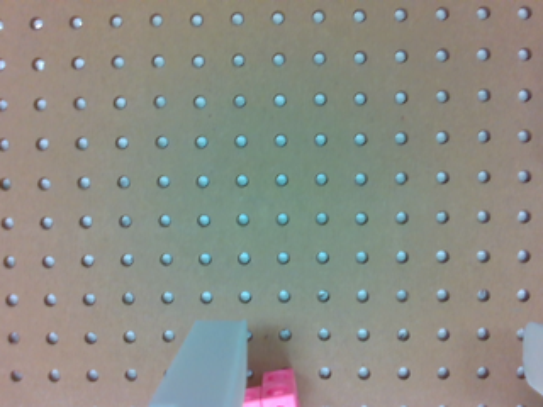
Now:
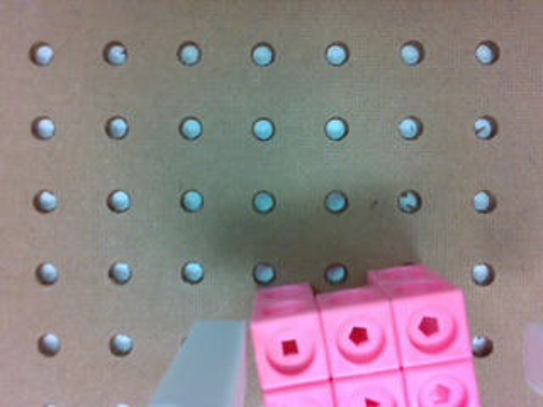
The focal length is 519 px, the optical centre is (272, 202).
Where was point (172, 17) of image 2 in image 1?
[156, 241]
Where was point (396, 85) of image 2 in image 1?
[275, 275]
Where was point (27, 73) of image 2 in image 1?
[80, 271]
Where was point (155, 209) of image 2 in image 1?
[148, 341]
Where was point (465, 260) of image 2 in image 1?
[315, 366]
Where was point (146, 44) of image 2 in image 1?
[143, 255]
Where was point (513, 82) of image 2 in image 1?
[336, 272]
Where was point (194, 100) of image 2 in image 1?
[168, 284]
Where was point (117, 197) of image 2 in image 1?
[128, 335]
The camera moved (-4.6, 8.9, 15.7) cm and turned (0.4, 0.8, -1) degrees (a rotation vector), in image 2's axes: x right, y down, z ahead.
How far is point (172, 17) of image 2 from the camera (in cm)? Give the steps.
Match in image 1: (156, 241)
Lens distortion: small
With the camera's turn undone = (156, 241) rotated by (-0.4, -0.8, 1) degrees = (148, 243)
Disparity in y = 243 − 17 = 226 px
Pixels from centre = 243 − 202 = 41 px
Depth = (focal length × move down − pixels from centre × move ahead) / disparity = (519 × 8.9 − 41 × 15.7) / 226 = (4619.1 − 643.7) / 226 = 3975.4 / 226 = 17.6 cm
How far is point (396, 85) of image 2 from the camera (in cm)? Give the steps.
Match in image 1: (275, 275)
Lens distortion: small
With the camera's turn undone = (275, 275) rotated by (-0.4, -0.8, 1) degrees = (266, 279)
Disparity in y = 279 − 85 = 194 px
Pixels from centre = 279 − 202 = 77 px
Depth = (focal length × move down − pixels from centre × move ahead) / disparity = (519 × 8.9 − 77 × 15.7) / 194 = (4619.1 − 1208.9) / 194 = 3410.2 / 194 = 17.6 cm
